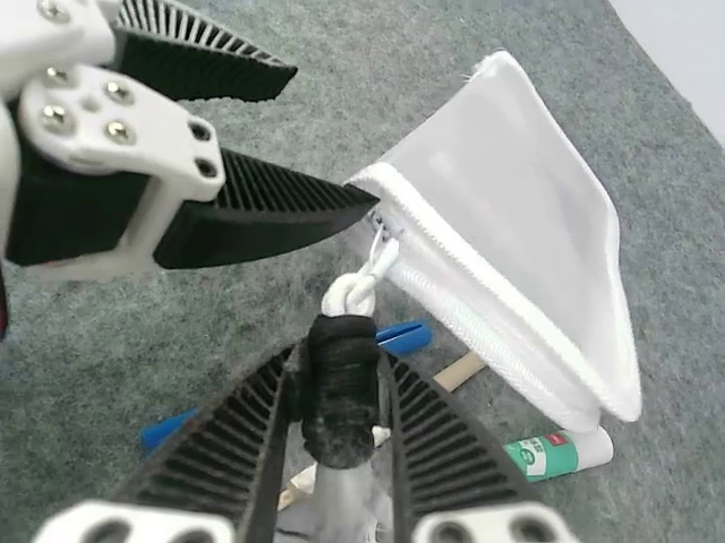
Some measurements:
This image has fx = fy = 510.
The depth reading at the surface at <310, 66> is 0.346 metres.
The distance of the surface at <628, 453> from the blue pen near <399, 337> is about 0.138 metres.
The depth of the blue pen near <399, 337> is 0.253 metres.
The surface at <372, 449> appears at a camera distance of 0.123 metres.
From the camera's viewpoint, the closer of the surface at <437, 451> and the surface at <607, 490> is the surface at <437, 451>.
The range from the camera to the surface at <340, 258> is 0.271 metres.
